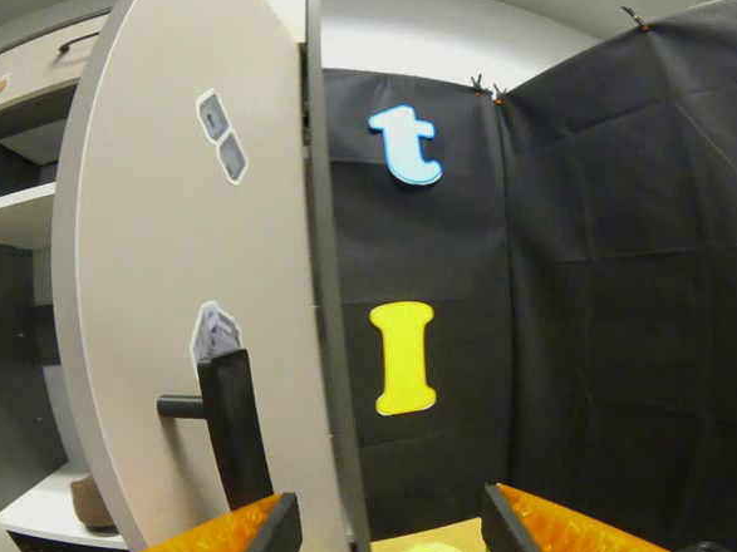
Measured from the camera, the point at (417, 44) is 1224 mm away.
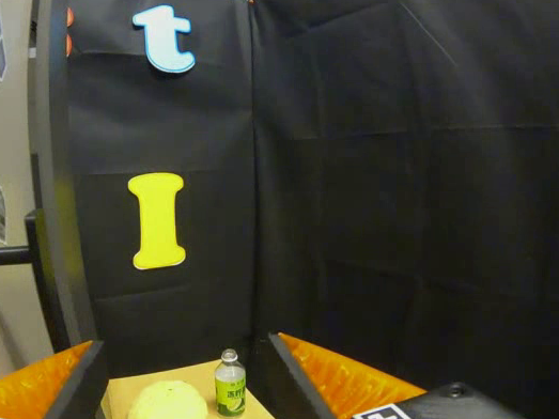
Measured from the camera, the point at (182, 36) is 985 mm away.
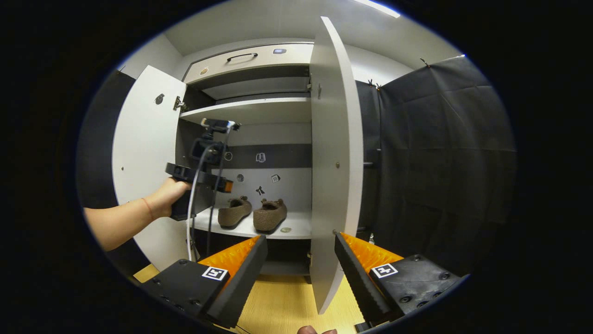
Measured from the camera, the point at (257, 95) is 627 mm away.
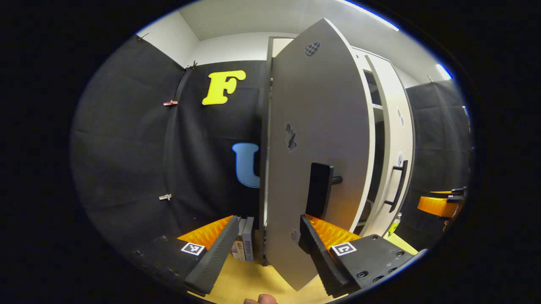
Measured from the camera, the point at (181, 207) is 786 mm away.
